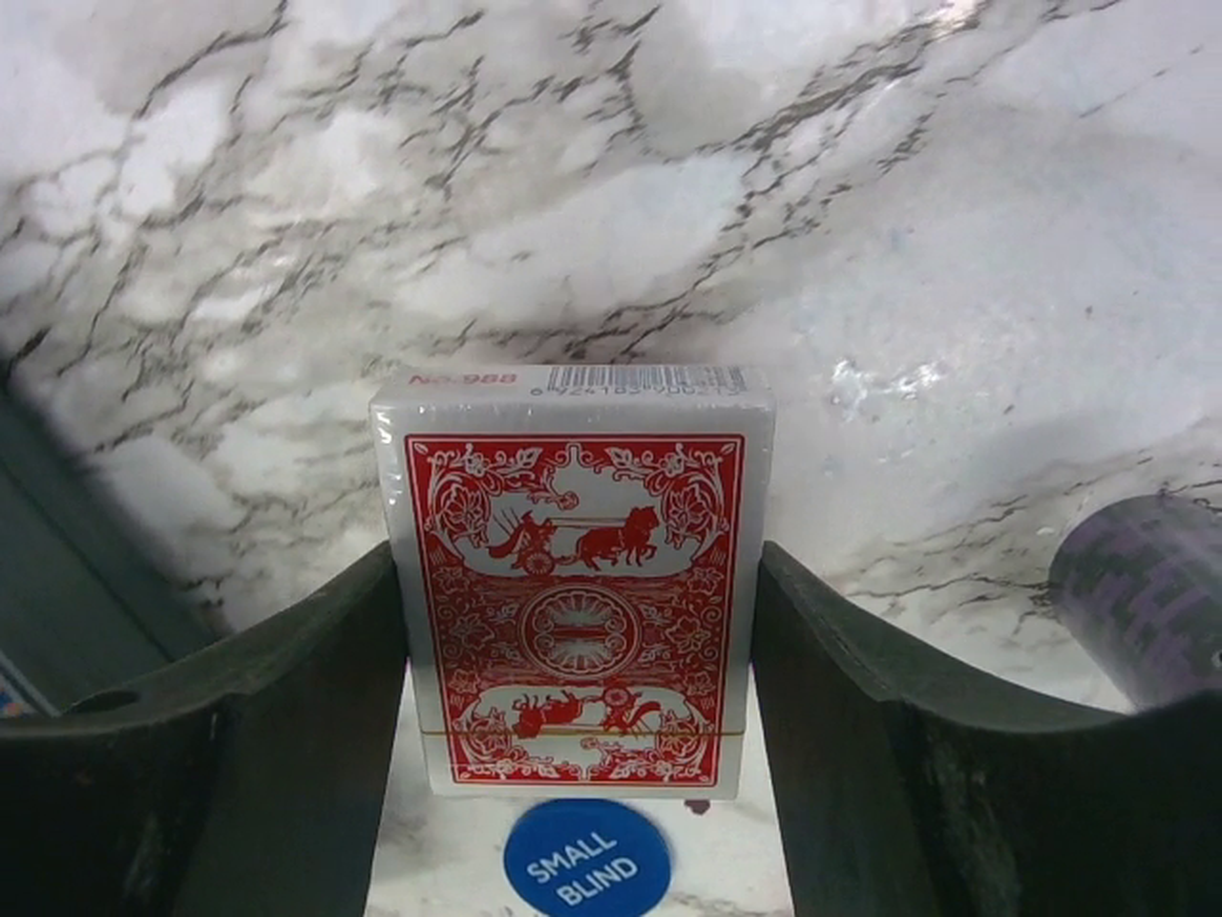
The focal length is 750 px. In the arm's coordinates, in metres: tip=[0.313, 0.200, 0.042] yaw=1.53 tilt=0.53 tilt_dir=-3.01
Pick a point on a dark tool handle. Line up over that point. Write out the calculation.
Dark tool handle: at (1135, 577)
Spot straight below the gripper: (587, 561)
Error right in the picture ~ 0.108 m
Error up in the picture ~ -0.005 m
Picture right, in the arm's axes = (cos(yaw), sin(yaw)) = (cos(1.53), sin(1.53)) = (0.041, 0.999)
Picture up, in the arm's axes = (-sin(yaw), cos(yaw)) = (-0.999, 0.041)
Move = error right * picture right + error up * picture up = 0.108 * (0.041, 0.999) + (-0.005) * (-0.999, 0.041) = (0.009, 0.108) m
New position = tip + move = (0.313, 0.200) + (0.009, 0.108) = (0.322, 0.308) m
Length of the move = sqrt(0.009**2 + 0.108**2) = 0.108 m
Already lined up (within 0.02 m)? 0.108 >= 0.02, so no
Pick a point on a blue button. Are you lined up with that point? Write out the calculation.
Blue button: at (583, 858)
Spot straight below the gripper: (587, 561)
Error right in the picture ~ -0.009 m
Error up in the picture ~ -0.111 m
Picture right, in the arm's axes = (cos(yaw), sin(yaw)) = (cos(1.53), sin(1.53)) = (0.041, 0.999)
Picture up, in the arm's axes = (-sin(yaw), cos(yaw)) = (-0.999, 0.041)
Move = error right * picture right + error up * picture up = -0.009 * (0.041, 0.999) + (-0.111) * (-0.999, 0.041) = (0.111, -0.014) m
New position = tip + move = (0.313, 0.200) + (0.111, -0.014) = (0.424, 0.186) m
Length of the move = sqrt(0.111**2 + (-0.014)**2) = 0.112 m
Lined up (within 0.02 m)? 0.112 >= 0.02, so no
